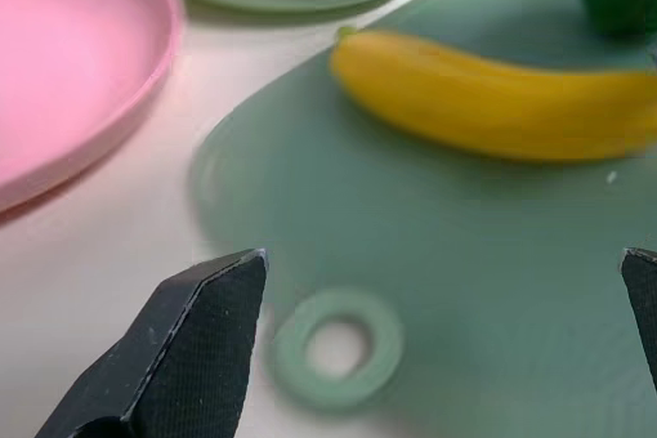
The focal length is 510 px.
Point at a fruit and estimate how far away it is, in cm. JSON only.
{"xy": [456, 98], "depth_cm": 18.9}
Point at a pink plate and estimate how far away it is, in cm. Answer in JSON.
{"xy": [84, 19], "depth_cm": 24.5}
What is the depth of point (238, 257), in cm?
9.2
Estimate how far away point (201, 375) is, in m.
0.071
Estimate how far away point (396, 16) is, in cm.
26.8
